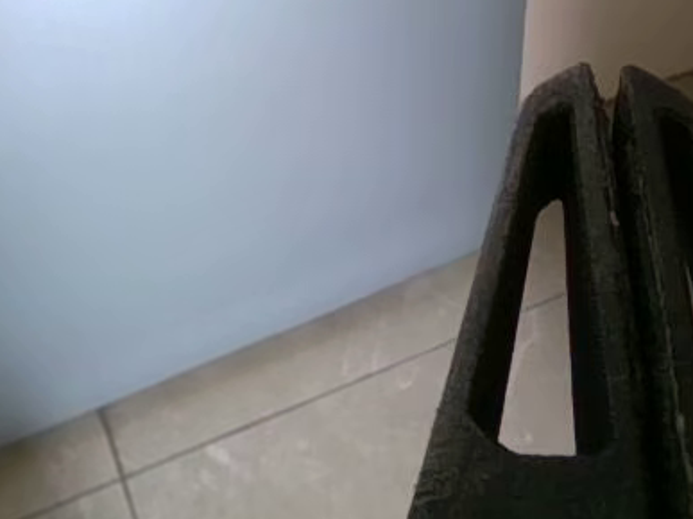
**What's the 3D distance the point at (x=256, y=330) to the point at (x=124, y=253)?
a) 0.434 metres
b) 0.206 metres**
b

**What's the 3D distance the point at (x=160, y=43) to the point at (x=226, y=33)?
a) 0.179 metres
b) 0.049 metres
c) 0.094 metres**
b

**What's the 3D distance the point at (x=258, y=158) to the point at (x=359, y=324)?
a) 0.614 metres
b) 0.304 metres
c) 0.432 metres**
b

**Find the distance between the point at (x=40, y=194) and the camera.
a) 0.595 metres
b) 2.257 metres
c) 0.927 metres
d) 1.447 metres**
c

**In this picture, how far from the camera is the point at (x=256, y=330)?
a) 0.544 metres
b) 0.116 metres
c) 0.251 metres
d) 1.179 metres**
d

**From the camera, how far is the point at (x=226, y=33)?
a) 0.870 metres
b) 3.705 metres
c) 1.796 metres
d) 0.422 metres**
a

